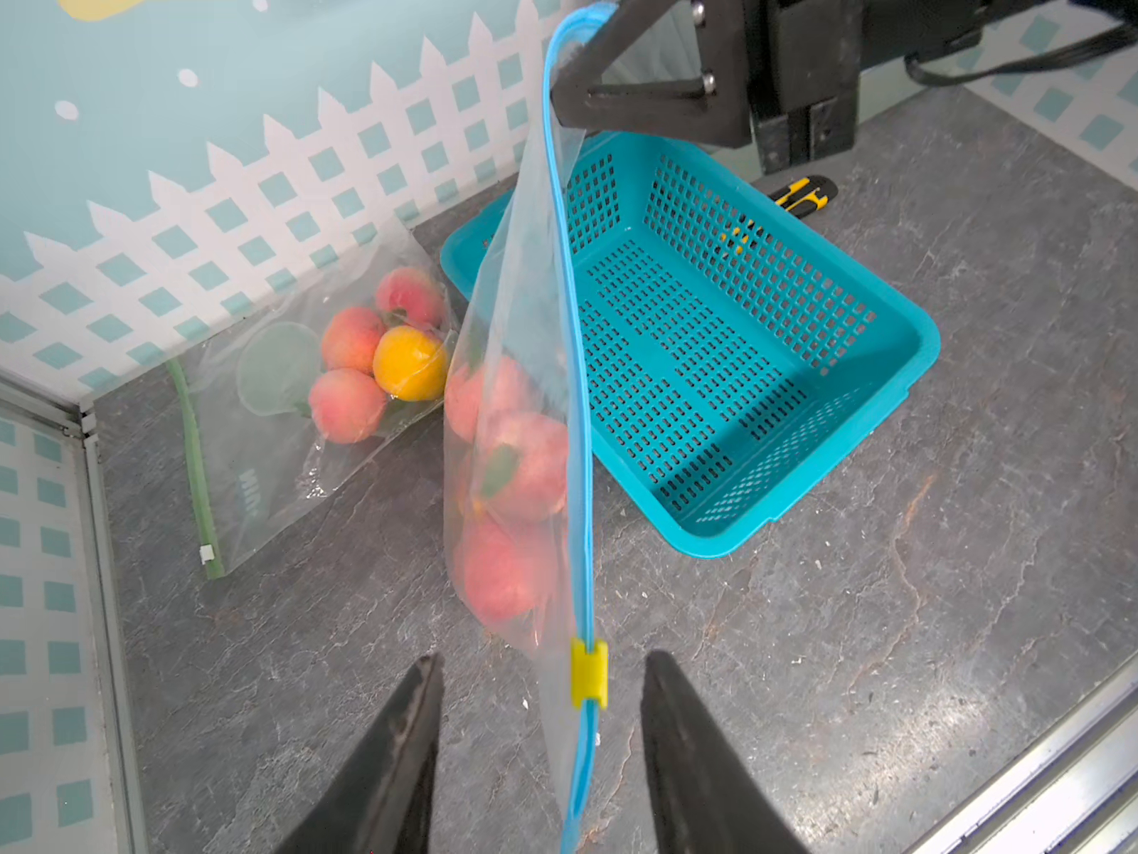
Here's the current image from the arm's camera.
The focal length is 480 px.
Give the horizontal direction the bag @ (284, 452) has to move in to be centred in the image. Format: JSON
Answer:
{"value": "right"}
left or right: which way does the green zipper strip @ (174, 366) go to reach the teal basket @ (757, 351)? Format: JSON
Answer:
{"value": "right"}
Is the bag @ (284, 452) narrow enough for a 70 centimetres grip? Format: JSON
Answer:
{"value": true}
